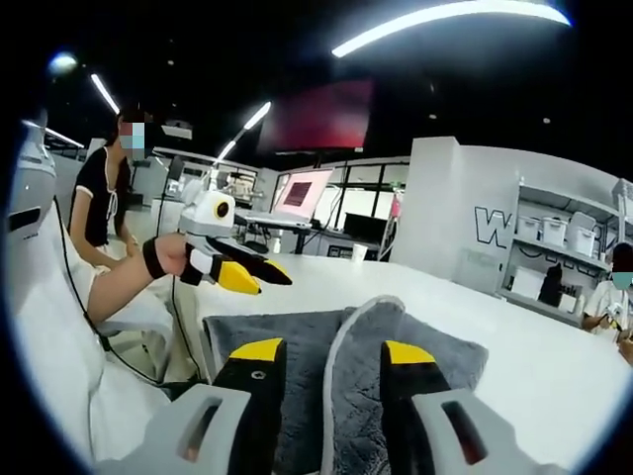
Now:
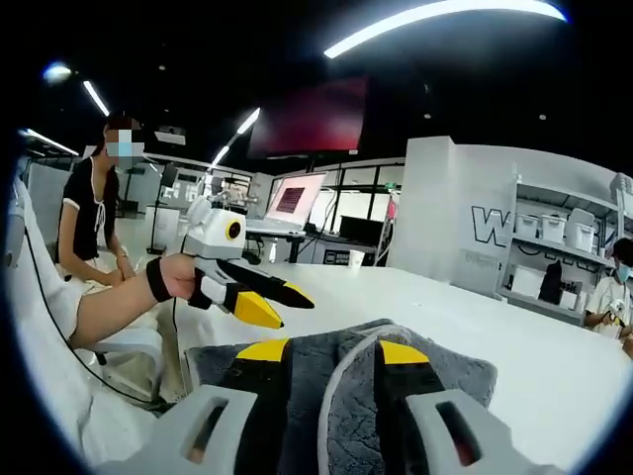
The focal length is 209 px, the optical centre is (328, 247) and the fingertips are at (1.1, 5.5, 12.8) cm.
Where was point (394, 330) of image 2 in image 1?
[388, 300]
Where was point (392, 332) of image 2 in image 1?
[385, 301]
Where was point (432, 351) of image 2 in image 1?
[426, 332]
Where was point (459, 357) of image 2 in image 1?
[451, 339]
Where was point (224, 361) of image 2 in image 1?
[234, 331]
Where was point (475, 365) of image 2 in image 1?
[466, 346]
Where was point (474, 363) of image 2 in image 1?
[465, 344]
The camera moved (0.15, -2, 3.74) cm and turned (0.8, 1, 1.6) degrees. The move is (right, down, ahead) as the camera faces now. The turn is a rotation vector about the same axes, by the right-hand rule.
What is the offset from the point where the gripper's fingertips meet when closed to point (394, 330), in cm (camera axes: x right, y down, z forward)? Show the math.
Match in image 1: (388, 300)
Lens distortion: too large to triangulate
Depth by eye: about 17.4 cm
Right of the camera: about 6.1 cm
Down from the camera: about 7.7 cm
From the fingertips = (right, down, depth) - fingertips = (6.1, 7.7, 17.4) - (1.1, 5.5, 12.8) = (5.0, 2.2, 4.6) cm
Between the fingers? no
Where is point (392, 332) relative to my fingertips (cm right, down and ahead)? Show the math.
Match in image 1: (385, 301)
Lens distortion: too large to triangulate
Depth by eye: about 17.3 cm
Right of the camera: about 5.8 cm
Down from the camera: about 7.7 cm
From the fingertips = (right, down, depth) - fingertips = (5.8, 7.7, 17.3) - (1.1, 5.5, 12.8) = (4.7, 2.2, 4.5) cm
Between the fingers? no
